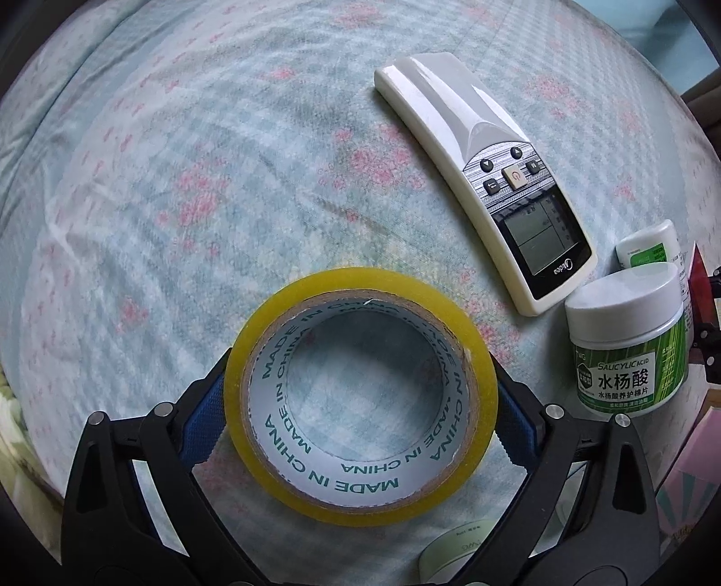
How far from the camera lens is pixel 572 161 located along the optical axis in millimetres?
128

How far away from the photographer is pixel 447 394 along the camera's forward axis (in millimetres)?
108

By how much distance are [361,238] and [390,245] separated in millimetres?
13

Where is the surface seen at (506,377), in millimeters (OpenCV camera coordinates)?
(53, 37, 87)

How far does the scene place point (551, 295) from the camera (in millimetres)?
105

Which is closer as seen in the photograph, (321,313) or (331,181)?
(321,313)

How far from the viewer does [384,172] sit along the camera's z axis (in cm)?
12.8

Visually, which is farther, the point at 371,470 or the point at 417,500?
the point at 371,470

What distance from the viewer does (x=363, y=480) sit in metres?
0.091

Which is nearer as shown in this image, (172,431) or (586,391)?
(172,431)

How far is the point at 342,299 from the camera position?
8.8 cm

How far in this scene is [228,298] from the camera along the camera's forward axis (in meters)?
0.123

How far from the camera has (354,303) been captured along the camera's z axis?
95 millimetres

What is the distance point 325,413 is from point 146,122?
0.238m

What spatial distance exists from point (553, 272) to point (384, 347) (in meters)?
0.086

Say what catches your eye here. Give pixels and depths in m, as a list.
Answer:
- yellow tape roll (361,392): 0.116 m
- bedsheet (180,180): 0.133 m

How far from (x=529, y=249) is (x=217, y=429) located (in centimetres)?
14.8

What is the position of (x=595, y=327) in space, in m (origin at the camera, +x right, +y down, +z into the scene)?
(0.095, 0.021, 0.081)
